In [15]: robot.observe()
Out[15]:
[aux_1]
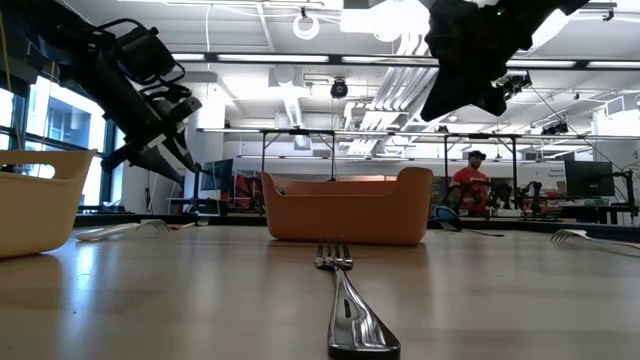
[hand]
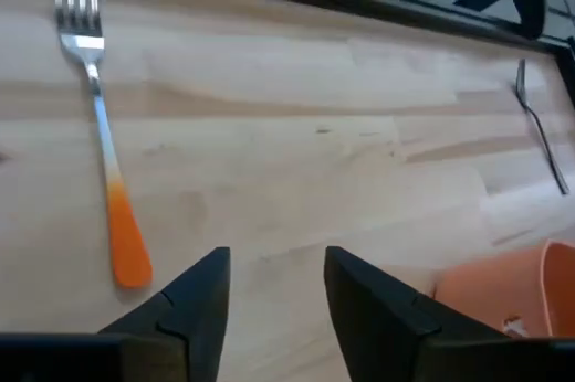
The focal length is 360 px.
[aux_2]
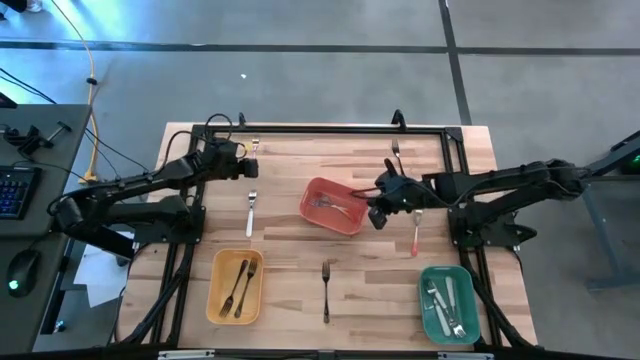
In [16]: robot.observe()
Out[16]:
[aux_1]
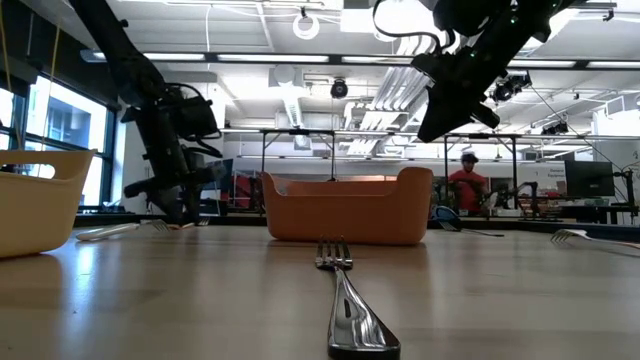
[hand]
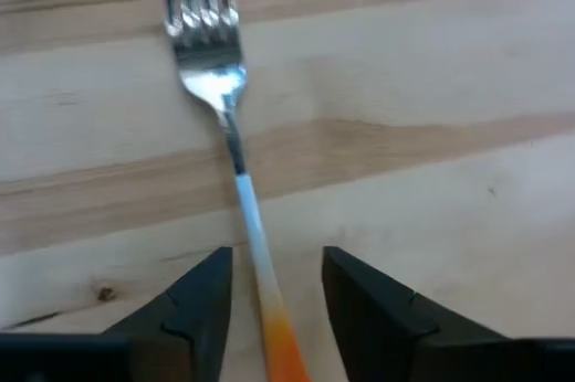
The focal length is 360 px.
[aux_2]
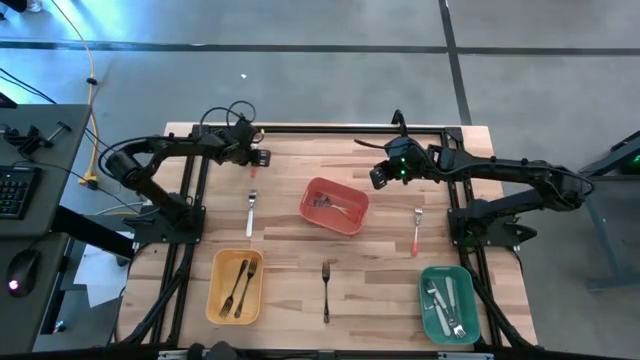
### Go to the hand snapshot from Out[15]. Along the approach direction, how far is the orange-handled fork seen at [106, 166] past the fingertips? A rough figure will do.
3 inches

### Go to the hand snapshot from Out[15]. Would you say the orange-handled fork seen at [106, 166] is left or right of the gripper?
left

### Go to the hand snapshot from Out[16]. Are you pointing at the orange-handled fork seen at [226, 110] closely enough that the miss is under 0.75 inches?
no

